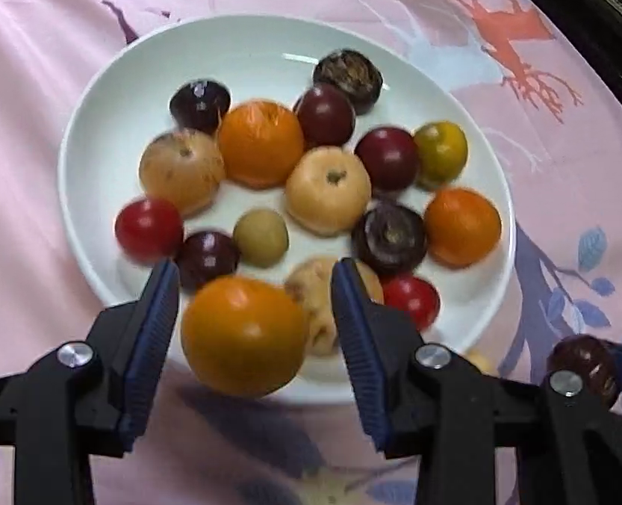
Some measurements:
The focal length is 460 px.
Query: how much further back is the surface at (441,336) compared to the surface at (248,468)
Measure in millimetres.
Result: 35
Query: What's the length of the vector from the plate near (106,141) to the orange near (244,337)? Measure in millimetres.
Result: 174
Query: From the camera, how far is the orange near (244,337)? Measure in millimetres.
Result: 97
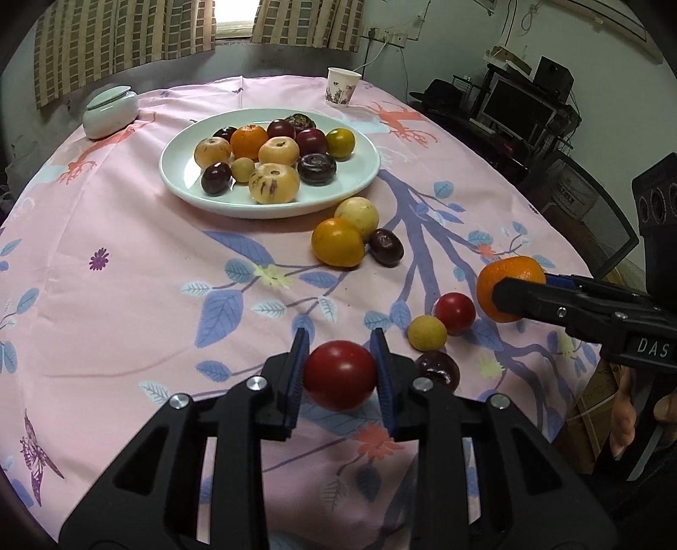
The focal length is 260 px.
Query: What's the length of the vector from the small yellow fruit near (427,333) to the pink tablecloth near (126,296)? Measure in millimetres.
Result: 225
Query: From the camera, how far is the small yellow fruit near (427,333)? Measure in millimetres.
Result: 164
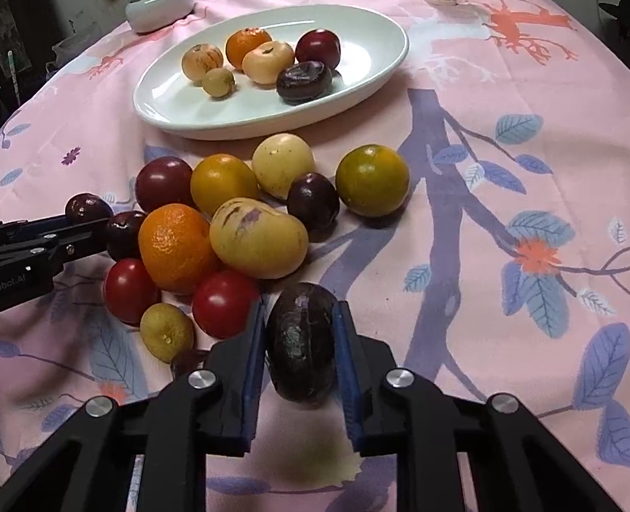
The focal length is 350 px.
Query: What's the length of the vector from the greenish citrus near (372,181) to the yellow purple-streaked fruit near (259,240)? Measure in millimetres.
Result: 64
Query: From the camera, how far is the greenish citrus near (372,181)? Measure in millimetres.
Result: 166
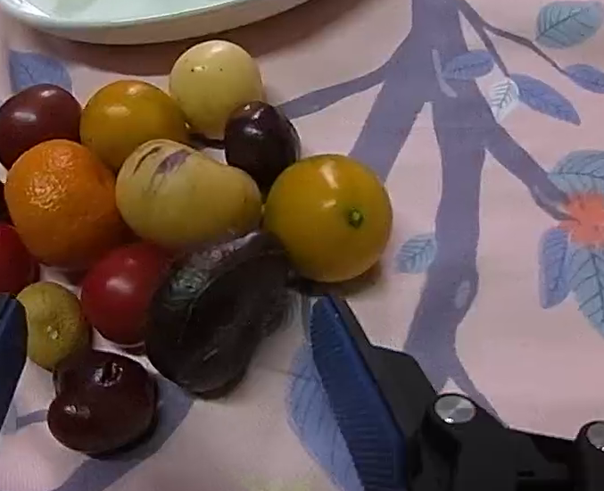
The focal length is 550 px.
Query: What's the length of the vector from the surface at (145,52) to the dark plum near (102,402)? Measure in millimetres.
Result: 176
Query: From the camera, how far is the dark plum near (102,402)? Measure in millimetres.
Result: 136
